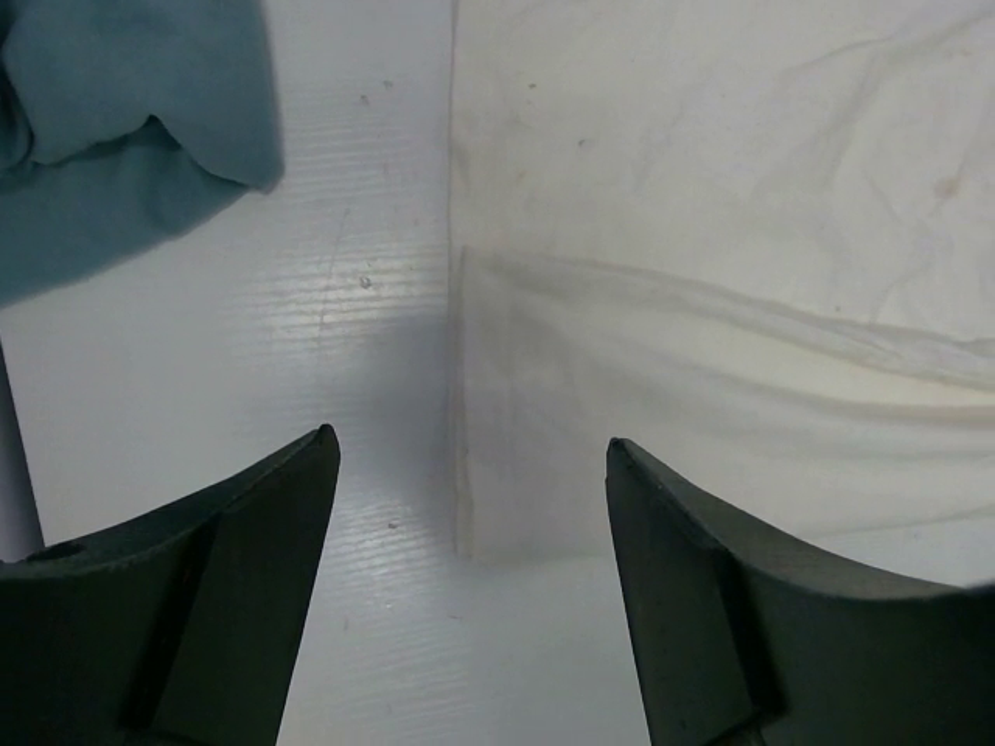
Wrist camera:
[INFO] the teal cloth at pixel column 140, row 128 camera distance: 24.5 centimetres.
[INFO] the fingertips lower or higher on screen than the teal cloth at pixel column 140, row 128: Lower.
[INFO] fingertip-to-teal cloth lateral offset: 14.0 centimetres to the left.
